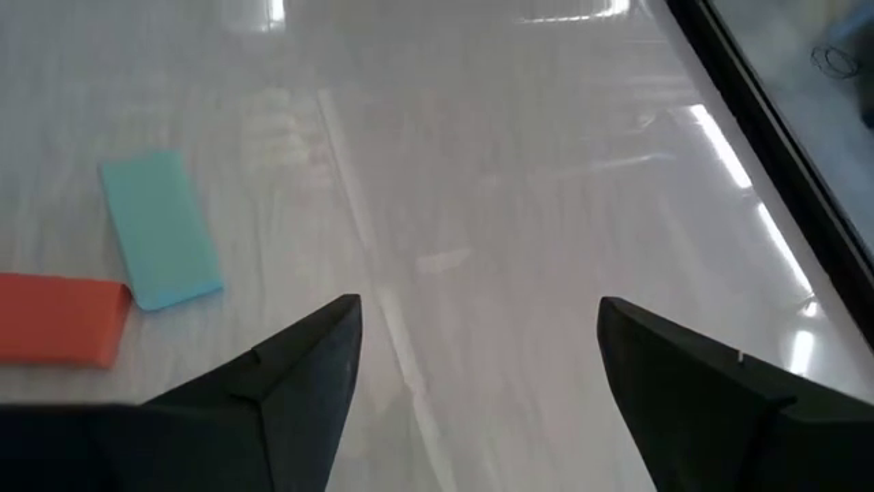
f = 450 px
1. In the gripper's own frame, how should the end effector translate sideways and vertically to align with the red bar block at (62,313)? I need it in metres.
left 0.143 meters and down 0.022 meters
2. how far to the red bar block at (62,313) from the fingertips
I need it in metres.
0.150 meters
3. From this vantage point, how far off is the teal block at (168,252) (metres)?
0.174 meters
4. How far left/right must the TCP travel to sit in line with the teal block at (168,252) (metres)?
left 0.116 meters
